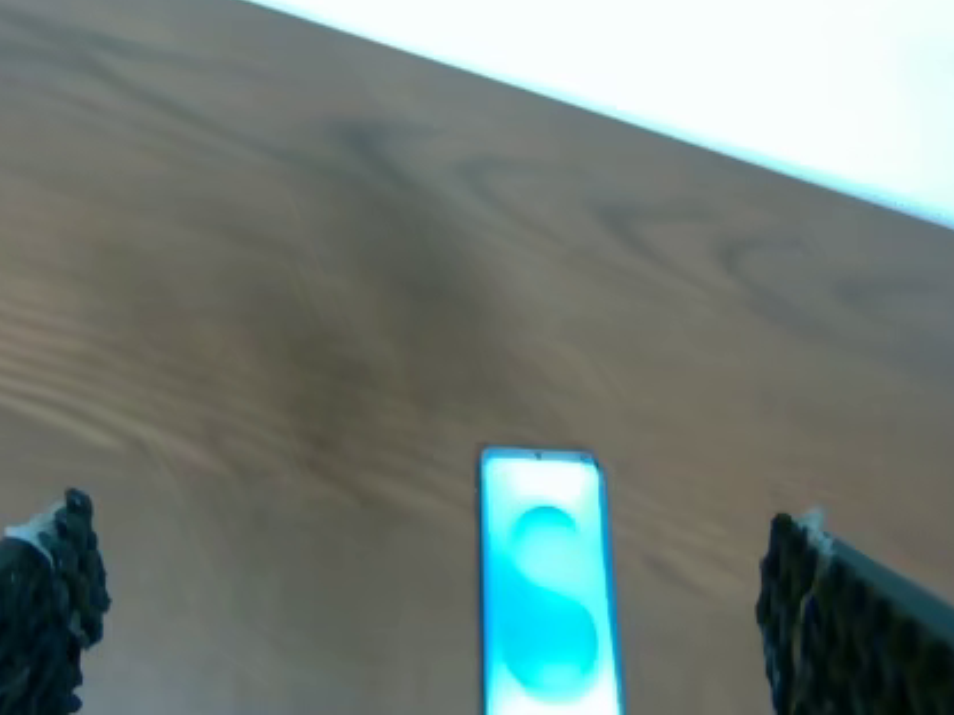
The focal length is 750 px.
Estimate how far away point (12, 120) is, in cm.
47.1
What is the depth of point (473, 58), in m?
0.577
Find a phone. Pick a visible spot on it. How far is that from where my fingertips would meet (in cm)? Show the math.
Where the fingertips would meet: pixel (432, 566), depth ≈ 9.5 cm
Phone: pixel (553, 649), depth ≈ 39.4 cm
Forward = object depth − fingertip depth = 39.4 − 9.5 = 29.9 cm
Right of the fingertips ≈ 6.1 cm
Down from the fingertips ≈ 15.0 cm
Straight-line distance = √(forward² + right² + down²) = √(29.9² + 6.1² + 15.0²) = 34.0 cm
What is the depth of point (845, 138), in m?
0.581
